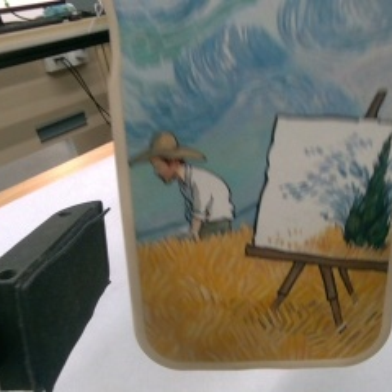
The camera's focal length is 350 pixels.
How far is the point at [371, 141] located from the painted phone case at [267, 178], in cm? Number only.
2.4
Compute the norm of the vector from the point at [209, 253] to the point at [319, 144]. Report lengths in cm. Number only.
3.6
Guess how far the painted phone case at [267, 178] is from the lens. Report lengths in cm. Number only.
7.9
i need the depth for the point at [195, 180]
Report lengths in cm. Number only.
8.0
Ranking the point at [319, 144] and the point at [25, 99] by distance from the camera, which comes out farther?
point at [25, 99]
